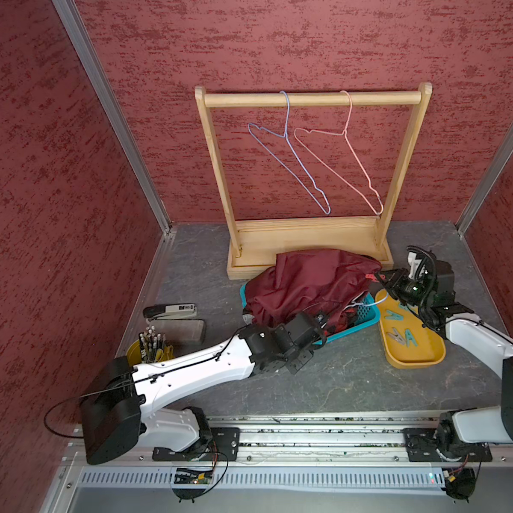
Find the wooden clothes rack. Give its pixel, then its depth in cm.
(249, 242), 117.9 cm
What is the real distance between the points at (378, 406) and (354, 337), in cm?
19.6
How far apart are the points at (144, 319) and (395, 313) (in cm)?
78.5
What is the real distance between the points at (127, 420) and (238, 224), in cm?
84.2
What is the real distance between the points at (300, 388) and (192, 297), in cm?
46.3
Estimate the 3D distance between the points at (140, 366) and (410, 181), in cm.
99.4
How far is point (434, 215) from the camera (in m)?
1.228
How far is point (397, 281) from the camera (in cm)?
78.2
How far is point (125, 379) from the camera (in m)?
0.445
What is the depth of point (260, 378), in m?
0.859
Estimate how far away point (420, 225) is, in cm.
124.4
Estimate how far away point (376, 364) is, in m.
0.891
